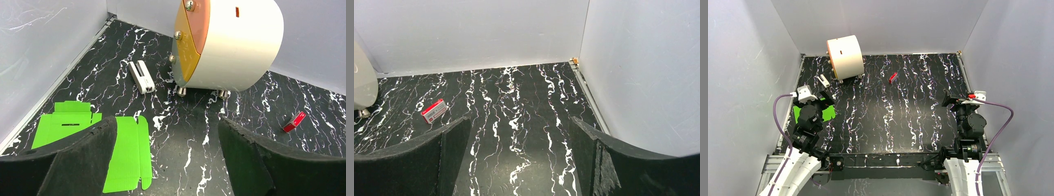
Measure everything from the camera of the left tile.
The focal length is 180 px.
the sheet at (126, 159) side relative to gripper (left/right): left
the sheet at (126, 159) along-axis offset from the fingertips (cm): 5.6
